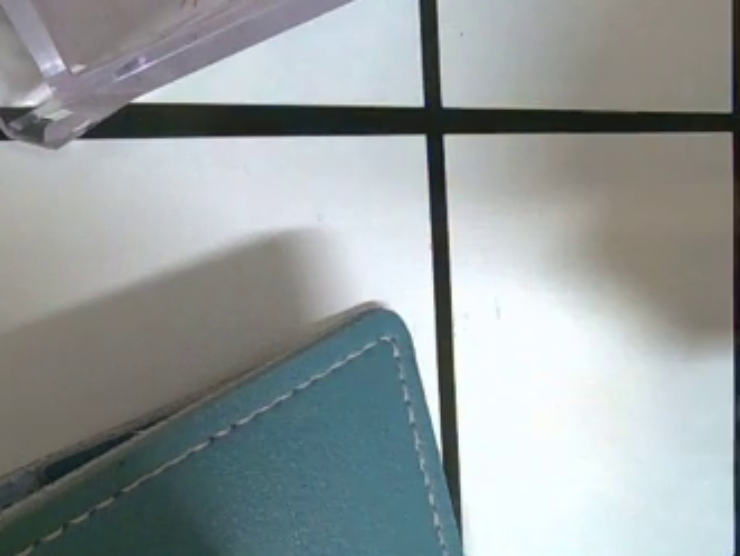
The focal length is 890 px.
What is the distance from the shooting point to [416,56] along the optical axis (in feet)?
0.438

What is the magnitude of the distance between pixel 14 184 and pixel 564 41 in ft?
0.342

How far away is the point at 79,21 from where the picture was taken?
0.269 ft

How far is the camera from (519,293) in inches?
6.01

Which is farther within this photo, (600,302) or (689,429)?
(689,429)

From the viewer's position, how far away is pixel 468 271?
14.3 cm

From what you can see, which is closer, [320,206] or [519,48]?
[320,206]

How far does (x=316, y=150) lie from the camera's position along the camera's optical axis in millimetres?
120

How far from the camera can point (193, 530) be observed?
3.37 inches

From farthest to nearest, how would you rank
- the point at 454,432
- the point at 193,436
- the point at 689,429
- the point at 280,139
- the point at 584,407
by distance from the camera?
the point at 689,429, the point at 584,407, the point at 454,432, the point at 280,139, the point at 193,436

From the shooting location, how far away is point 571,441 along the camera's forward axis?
16.5cm

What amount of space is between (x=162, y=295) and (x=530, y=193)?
74 mm

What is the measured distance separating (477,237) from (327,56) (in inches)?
1.57

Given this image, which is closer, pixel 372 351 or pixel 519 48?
pixel 372 351

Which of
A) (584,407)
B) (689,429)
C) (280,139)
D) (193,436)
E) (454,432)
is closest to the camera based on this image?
(193,436)

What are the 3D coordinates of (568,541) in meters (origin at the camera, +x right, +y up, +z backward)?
(0.036, -0.048, -0.165)

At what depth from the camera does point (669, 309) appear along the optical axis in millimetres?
189

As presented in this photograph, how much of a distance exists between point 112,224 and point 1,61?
0.021 m

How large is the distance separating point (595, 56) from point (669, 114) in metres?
0.028

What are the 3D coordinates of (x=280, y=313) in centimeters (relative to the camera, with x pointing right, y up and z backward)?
(-1.2, -0.5, -11.5)

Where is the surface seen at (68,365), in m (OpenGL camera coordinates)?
(-0.033, -0.010, -0.094)

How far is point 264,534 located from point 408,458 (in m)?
0.024

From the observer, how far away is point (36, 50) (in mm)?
84
